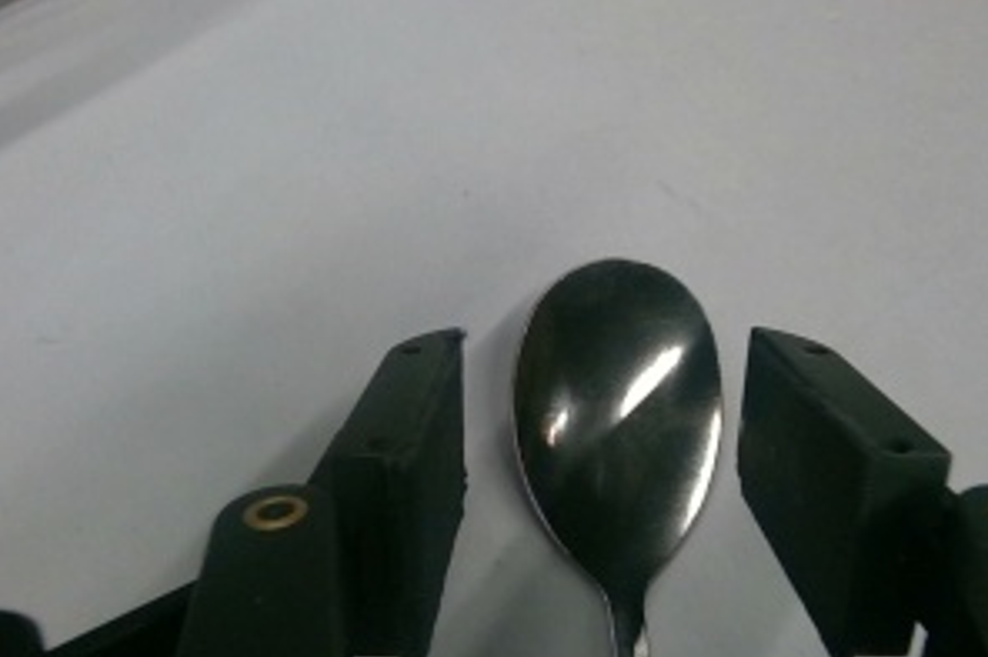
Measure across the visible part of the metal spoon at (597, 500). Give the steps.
True size ≈ 2.3 cm
Edge pixels: (535, 500), (702, 500)
Apparent size = 702 − 535 = 167 px
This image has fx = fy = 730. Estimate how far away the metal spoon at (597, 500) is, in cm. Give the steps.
Depth = focal length × true size ÷ apparent size = 730 × 2.3 ÷ 167 = 10.1 cm
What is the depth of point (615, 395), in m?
0.102
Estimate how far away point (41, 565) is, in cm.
10.4
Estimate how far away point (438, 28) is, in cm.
16.5
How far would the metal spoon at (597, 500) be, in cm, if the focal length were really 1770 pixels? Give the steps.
Depth = focal length × true size ÷ apparent size = 1770 × 2.3 ÷ 167 = 24.4 cm
